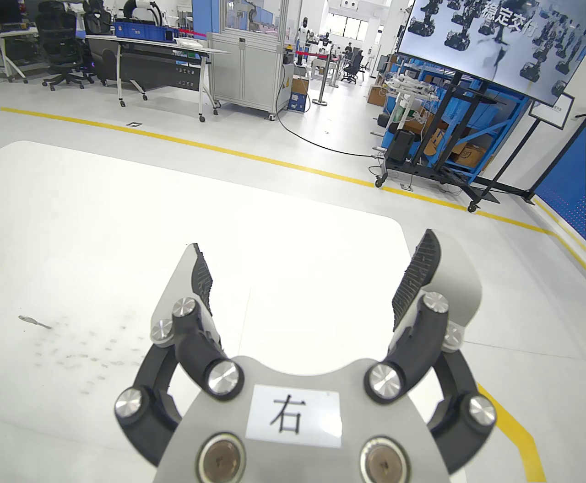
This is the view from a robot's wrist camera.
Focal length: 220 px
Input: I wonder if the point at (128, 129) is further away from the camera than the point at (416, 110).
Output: No
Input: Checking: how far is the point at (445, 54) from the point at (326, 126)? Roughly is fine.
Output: ~2.0m
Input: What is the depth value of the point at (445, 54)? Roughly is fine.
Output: ~1.5m
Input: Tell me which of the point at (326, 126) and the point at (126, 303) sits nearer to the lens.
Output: The point at (126, 303)
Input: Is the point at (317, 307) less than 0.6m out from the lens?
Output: Yes
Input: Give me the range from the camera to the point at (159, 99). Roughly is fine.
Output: ~3.0m
